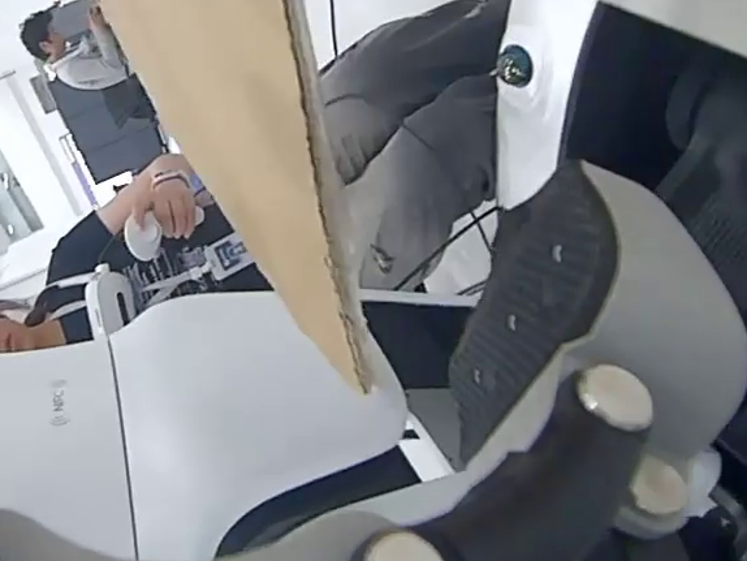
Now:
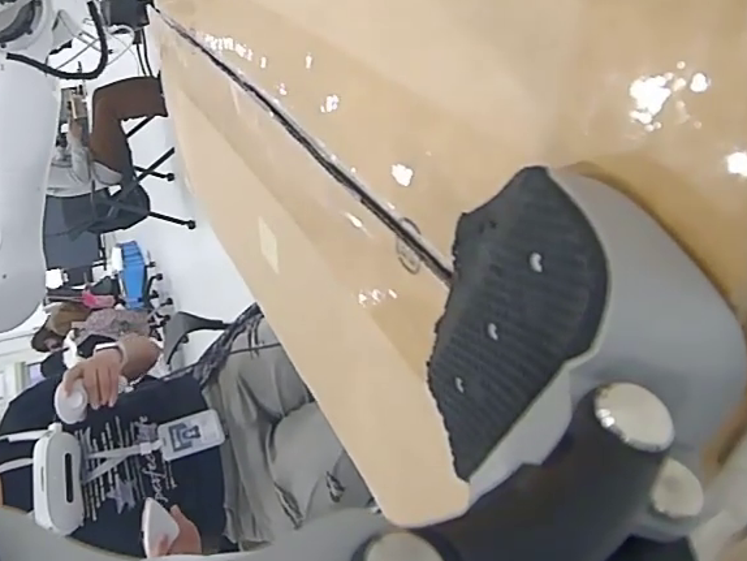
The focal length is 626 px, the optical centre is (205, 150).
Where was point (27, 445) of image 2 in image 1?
[79, 289]
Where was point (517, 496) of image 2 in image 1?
on the gripper
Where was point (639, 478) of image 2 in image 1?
on the gripper
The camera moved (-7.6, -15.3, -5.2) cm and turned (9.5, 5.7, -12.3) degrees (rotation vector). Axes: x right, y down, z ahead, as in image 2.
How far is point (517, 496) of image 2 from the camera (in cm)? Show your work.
In image 1: it moves with the camera, so can't triangulate
Depth ~ 6.2 cm
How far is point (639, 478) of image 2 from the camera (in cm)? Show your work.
In image 1: it moves with the camera, so can't triangulate
Depth ~ 6.2 cm
